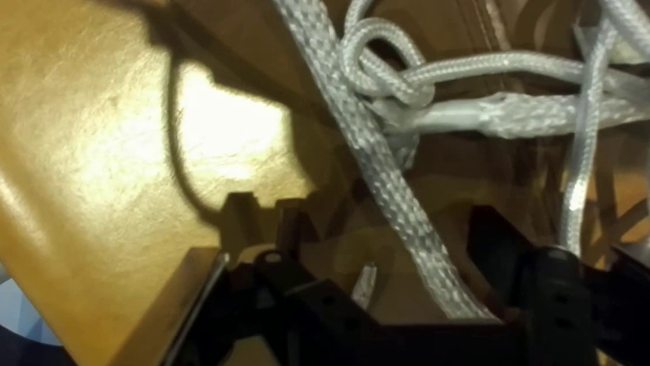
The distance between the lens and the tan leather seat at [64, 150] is 6.5 inches.
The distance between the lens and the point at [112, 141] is 6.4 inches.
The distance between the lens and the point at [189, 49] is 6.0 inches.
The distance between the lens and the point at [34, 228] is 6.8 inches.
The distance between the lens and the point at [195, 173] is 6.5 inches.
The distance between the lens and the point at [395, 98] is 5.8 inches.
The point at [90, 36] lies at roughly 6.1 inches from the camera.
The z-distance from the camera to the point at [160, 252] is 6.9 inches.
